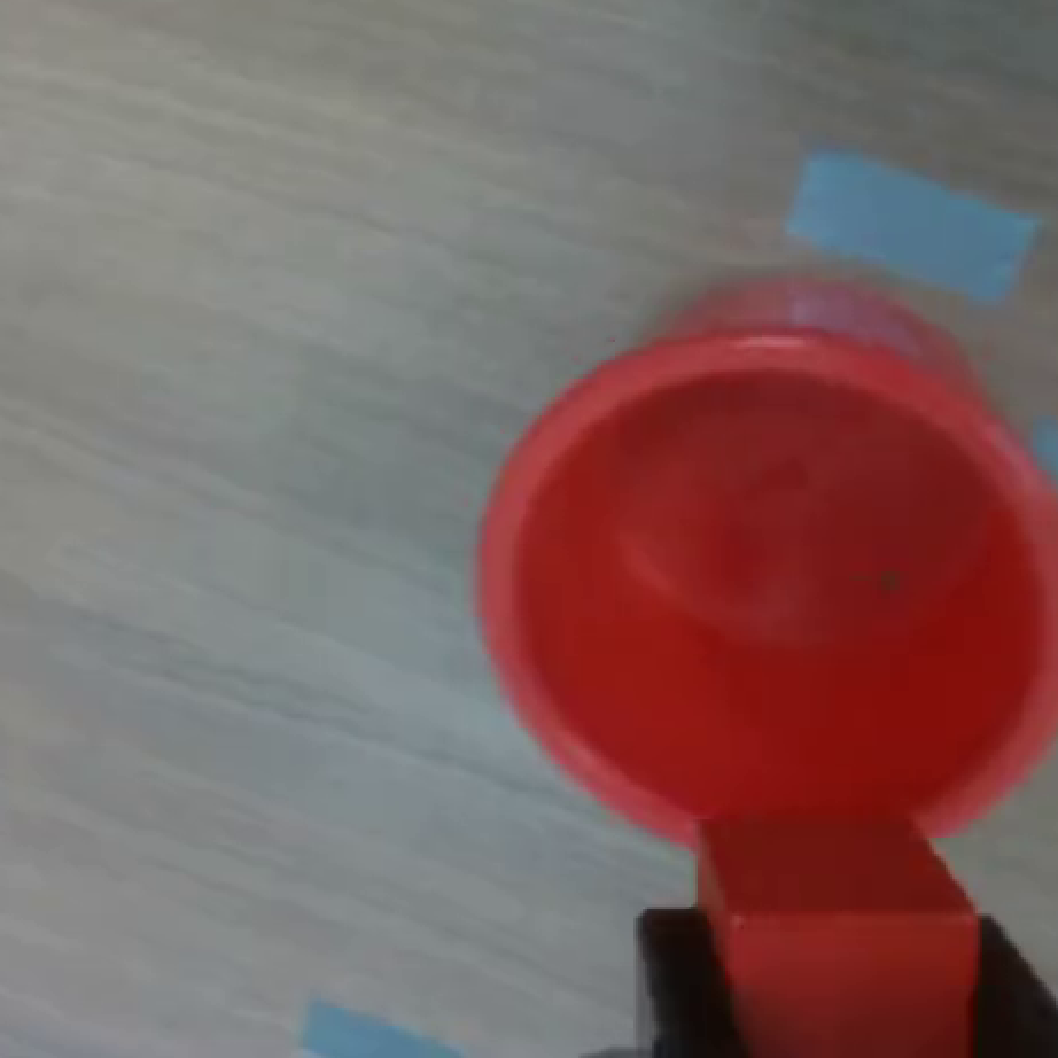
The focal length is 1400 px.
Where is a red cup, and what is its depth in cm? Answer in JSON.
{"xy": [783, 586], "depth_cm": 29.3}
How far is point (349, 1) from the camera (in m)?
0.275
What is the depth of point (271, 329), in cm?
30.5
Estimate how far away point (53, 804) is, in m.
0.374
